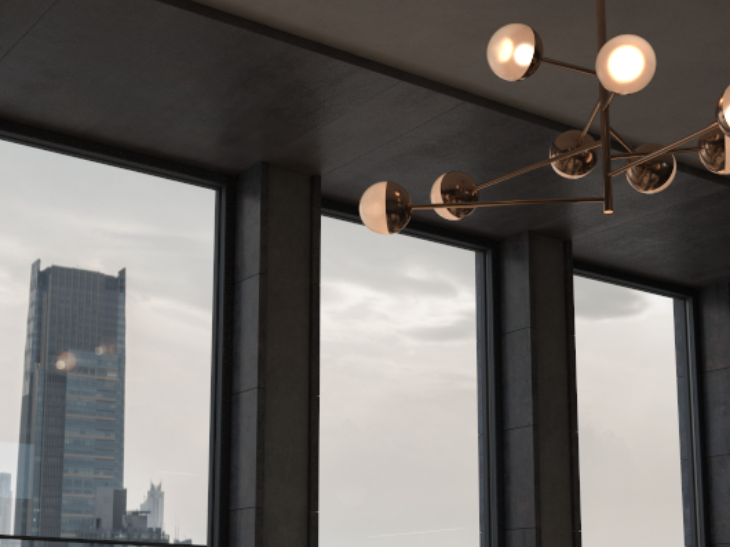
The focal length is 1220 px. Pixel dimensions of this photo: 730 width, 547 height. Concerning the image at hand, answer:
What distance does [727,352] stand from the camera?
27.9 ft

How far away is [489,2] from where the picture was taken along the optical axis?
497 centimetres

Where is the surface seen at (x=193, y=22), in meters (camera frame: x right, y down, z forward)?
(-0.69, -1.00, 4.99)

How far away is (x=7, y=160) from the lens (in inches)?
231

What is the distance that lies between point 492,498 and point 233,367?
193cm

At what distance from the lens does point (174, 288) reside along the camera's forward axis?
20.5 ft

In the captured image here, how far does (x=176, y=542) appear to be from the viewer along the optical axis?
233 inches

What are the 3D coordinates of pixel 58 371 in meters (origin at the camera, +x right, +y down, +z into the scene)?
(-1.47, 0.47, 5.76)

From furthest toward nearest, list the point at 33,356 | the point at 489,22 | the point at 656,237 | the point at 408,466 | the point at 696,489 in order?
the point at 696,489 → the point at 656,237 → the point at 408,466 → the point at 33,356 → the point at 489,22

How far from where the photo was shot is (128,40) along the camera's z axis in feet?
16.8

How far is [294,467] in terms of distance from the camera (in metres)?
6.13

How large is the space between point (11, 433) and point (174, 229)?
4.63 feet

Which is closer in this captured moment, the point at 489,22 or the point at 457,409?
the point at 489,22

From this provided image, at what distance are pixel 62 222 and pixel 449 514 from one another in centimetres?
279

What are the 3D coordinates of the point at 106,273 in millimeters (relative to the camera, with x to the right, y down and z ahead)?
(-1288, 0, 6040)

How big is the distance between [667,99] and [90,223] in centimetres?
283

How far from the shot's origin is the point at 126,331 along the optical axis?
6.03 metres

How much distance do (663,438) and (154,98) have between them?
443 centimetres

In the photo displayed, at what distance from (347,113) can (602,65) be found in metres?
2.00

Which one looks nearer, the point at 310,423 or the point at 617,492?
the point at 310,423

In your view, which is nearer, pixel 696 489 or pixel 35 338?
pixel 35 338

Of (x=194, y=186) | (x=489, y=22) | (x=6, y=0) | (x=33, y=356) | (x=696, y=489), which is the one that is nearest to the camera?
(x=6, y=0)

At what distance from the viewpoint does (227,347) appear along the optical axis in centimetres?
632
